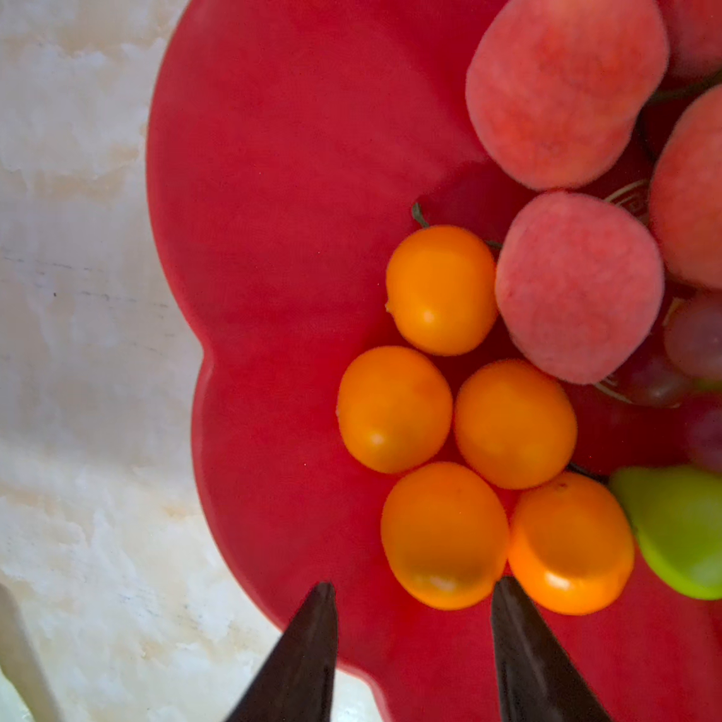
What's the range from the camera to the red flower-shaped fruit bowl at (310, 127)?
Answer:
4.3 inches.
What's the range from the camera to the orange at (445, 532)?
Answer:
4.0 inches.
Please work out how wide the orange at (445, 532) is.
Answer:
1.2 inches.
